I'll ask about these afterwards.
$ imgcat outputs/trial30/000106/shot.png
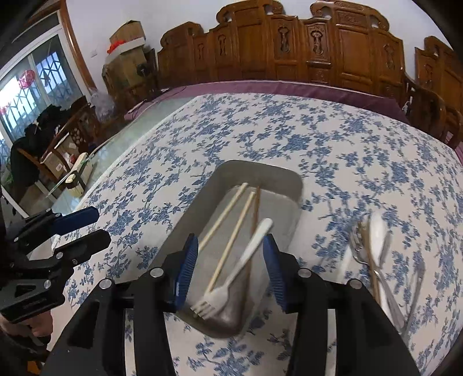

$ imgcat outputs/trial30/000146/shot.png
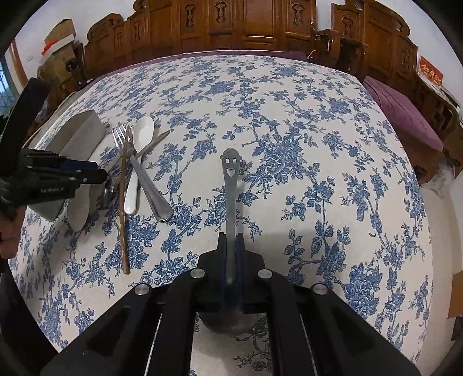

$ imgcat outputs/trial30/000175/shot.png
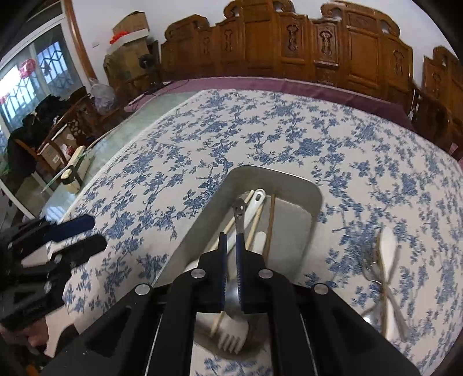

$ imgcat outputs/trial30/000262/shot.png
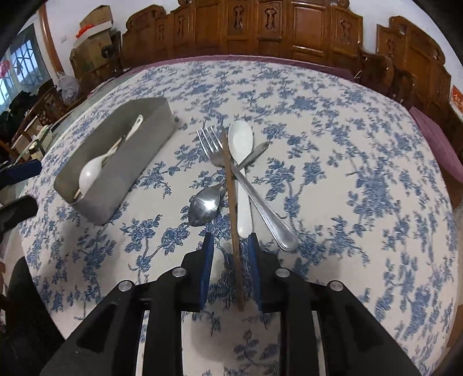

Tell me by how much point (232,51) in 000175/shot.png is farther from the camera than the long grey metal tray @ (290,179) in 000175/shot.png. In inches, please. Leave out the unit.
31.1
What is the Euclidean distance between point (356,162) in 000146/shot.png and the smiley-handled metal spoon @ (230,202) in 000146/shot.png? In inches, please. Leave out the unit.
7.0
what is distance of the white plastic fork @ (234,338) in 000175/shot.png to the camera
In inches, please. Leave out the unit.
5.6
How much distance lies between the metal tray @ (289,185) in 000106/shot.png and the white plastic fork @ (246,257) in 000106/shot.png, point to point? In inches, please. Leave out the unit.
4.4
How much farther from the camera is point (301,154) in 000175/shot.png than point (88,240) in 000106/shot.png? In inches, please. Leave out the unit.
7.9
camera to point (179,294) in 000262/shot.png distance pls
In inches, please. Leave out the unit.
2.6
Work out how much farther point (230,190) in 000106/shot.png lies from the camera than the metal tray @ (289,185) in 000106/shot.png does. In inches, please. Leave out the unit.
2.0
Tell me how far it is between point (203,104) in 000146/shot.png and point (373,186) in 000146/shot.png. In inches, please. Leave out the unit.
11.2
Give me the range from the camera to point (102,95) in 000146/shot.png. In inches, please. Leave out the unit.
16.0
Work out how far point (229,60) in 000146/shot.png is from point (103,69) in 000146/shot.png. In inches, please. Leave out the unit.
63.3
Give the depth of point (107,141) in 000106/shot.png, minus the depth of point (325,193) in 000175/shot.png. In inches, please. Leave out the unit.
14.8
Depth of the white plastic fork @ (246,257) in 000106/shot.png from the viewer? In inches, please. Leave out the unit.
8.2
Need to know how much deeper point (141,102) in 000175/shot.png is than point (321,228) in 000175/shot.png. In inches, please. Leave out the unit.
35.4
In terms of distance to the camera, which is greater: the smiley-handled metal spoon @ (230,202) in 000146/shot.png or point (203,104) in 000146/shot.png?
point (203,104) in 000146/shot.png
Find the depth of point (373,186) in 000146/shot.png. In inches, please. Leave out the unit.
6.6
